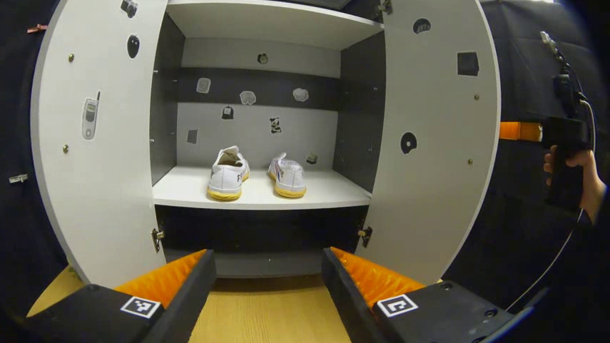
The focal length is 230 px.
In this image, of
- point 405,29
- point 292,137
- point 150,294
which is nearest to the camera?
point 150,294

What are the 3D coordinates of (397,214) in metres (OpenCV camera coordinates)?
(0.178, 0.096, 0.403)

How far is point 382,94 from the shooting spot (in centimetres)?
46.1

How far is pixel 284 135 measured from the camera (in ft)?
2.286

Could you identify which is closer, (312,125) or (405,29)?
(405,29)

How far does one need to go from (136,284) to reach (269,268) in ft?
1.447

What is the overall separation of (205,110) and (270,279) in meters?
0.600

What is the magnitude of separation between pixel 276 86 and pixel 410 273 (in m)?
0.652

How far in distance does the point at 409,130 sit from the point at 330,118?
1.233ft

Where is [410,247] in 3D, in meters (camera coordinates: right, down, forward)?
(0.191, 0.155, 0.356)

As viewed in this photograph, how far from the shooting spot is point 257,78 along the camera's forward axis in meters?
0.626

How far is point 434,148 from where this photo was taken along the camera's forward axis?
12.58 inches

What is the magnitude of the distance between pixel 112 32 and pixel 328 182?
1.923 ft

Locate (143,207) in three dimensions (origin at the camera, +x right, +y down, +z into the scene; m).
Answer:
(-0.277, 0.082, 0.325)

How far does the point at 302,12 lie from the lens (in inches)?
15.60

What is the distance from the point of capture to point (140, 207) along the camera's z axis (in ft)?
1.019

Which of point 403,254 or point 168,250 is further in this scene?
point 168,250

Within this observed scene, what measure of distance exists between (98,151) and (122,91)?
0.347ft

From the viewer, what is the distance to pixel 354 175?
0.612m

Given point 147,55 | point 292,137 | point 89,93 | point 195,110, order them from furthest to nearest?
point 292,137 > point 195,110 > point 147,55 > point 89,93

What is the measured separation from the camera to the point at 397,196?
0.407 meters

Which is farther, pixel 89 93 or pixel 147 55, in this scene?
pixel 147 55

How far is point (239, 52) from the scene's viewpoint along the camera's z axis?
58.7cm
